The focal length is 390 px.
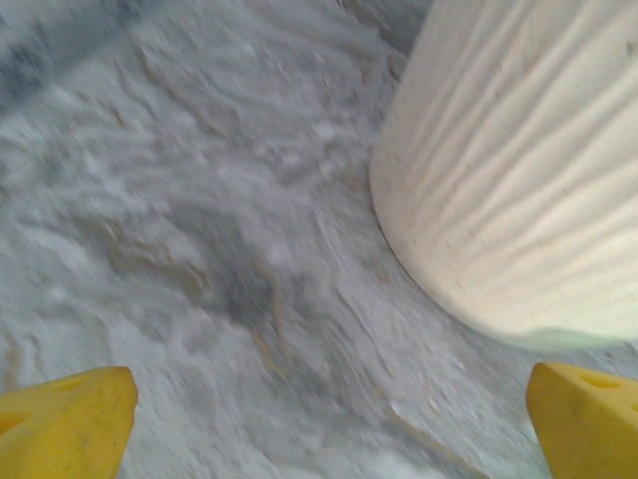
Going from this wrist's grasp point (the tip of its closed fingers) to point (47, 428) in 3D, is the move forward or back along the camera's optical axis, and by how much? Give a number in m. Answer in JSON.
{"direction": "back", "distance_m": 0.027}

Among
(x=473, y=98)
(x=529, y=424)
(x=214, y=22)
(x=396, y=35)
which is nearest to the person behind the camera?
(x=473, y=98)

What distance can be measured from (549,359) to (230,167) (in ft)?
0.78

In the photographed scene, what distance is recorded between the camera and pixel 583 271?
0.494 ft

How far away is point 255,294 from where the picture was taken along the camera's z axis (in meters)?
0.22

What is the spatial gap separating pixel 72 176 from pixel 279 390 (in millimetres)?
169

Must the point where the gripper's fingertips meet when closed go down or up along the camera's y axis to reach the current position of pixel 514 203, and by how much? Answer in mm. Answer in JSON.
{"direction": "up", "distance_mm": 49}

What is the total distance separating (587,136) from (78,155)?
0.25m

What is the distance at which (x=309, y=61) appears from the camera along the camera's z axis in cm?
31.9

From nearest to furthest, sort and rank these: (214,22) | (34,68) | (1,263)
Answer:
(1,263)
(34,68)
(214,22)

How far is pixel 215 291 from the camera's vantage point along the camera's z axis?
0.21m

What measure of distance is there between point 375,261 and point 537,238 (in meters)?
0.11

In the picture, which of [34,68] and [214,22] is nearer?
[34,68]

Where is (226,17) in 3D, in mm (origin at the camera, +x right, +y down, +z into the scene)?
(-80, -184, 320)

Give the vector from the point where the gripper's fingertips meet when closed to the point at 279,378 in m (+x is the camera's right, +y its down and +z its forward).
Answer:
(-0.024, 0.036, 0.108)

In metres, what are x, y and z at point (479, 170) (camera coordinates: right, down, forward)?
(0.062, -0.028, 0.156)

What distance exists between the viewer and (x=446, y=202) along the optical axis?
18.2 centimetres

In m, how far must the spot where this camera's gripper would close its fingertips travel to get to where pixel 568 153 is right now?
0.10

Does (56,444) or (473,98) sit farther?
(473,98)

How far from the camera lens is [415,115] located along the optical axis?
0.636ft

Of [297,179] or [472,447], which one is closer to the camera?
[472,447]

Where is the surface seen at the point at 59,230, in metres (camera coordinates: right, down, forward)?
(-0.142, -0.005, 0.208)

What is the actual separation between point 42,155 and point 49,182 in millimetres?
20

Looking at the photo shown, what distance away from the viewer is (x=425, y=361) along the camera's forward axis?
22.4 centimetres

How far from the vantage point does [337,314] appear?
0.22 m

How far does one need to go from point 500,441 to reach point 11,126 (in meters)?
0.34

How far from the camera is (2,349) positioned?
17.7 centimetres
